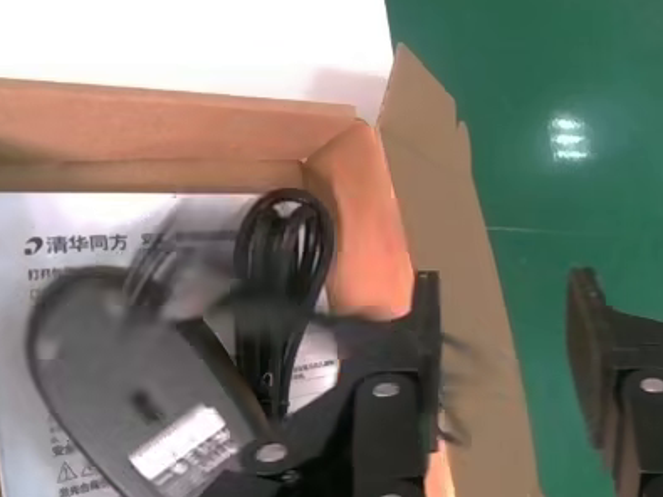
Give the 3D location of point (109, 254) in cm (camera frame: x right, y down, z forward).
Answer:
(-8.9, 0.3, 32.2)

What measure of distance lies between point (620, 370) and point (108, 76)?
0.964ft

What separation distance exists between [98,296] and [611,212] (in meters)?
1.439

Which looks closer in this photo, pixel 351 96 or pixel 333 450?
pixel 333 450

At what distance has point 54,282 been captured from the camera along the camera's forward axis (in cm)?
30.8

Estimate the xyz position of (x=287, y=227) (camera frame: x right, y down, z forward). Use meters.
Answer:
(-0.018, -0.009, 0.342)

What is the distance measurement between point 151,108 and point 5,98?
48mm

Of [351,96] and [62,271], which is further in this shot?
[351,96]

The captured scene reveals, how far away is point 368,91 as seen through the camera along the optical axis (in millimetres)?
436

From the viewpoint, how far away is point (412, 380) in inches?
4.36

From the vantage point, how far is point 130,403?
30.8 centimetres

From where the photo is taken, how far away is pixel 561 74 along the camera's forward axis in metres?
1.599

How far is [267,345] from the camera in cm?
33.1

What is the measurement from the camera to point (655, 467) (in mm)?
83

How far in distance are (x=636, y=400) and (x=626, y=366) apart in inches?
0.40

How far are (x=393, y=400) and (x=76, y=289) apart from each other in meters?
0.233

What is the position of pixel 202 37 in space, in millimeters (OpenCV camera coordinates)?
(-60, -102, 378)

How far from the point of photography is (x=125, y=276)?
0.322m

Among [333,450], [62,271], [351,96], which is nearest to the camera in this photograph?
[333,450]

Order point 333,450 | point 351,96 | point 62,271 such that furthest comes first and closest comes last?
point 351,96 > point 62,271 > point 333,450

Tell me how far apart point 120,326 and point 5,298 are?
1.64 inches

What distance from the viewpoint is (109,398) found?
30.6 centimetres
